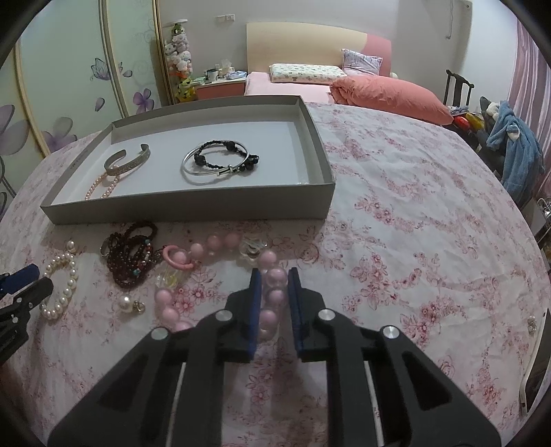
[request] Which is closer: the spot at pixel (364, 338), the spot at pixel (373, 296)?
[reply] the spot at pixel (364, 338)
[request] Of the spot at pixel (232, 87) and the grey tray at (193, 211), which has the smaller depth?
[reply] the grey tray at (193, 211)
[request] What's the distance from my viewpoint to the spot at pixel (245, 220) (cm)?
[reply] 15.8 cm
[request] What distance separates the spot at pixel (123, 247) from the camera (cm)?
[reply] 13.7 cm
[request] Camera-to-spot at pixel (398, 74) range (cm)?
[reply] 161.7 cm
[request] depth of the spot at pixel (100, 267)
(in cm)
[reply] 12.8 cm
